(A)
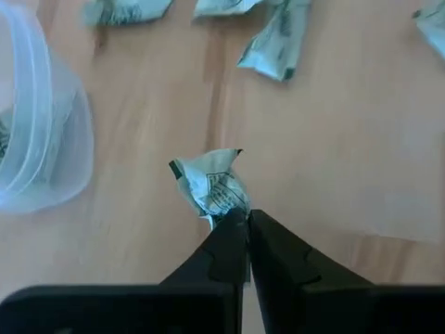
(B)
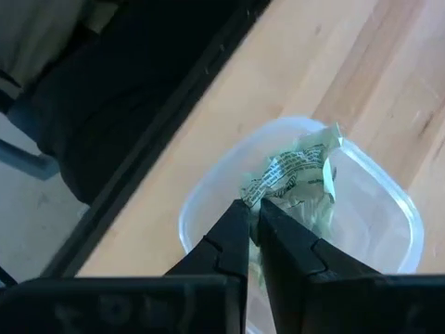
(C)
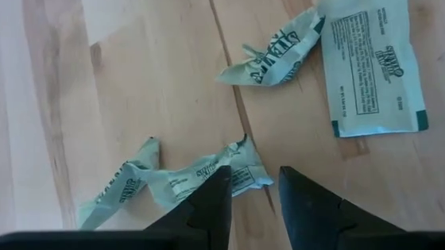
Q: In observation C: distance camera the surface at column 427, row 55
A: The surface at column 427, row 55 sits about 3.6in away.
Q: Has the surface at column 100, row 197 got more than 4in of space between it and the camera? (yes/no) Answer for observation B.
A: yes
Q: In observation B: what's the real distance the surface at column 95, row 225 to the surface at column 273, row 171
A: That's roughly 5.3in.
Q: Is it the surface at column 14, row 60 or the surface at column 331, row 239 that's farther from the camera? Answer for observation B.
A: It would be the surface at column 14, row 60.
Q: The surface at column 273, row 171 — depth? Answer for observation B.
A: Around 4.4in.
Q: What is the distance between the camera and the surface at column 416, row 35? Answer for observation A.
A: The surface at column 416, row 35 sits about 5.5in away.
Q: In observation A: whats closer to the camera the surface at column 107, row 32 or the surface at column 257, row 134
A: Should be the surface at column 257, row 134.
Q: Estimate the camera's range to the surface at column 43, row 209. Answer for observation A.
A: It's 6.0in away.
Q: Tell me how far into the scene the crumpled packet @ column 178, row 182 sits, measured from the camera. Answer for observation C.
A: Roughly 4.7in from the viewpoint.
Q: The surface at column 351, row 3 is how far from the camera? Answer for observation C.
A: 4.1in or so.
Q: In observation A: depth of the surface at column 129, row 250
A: That's 5.6in.
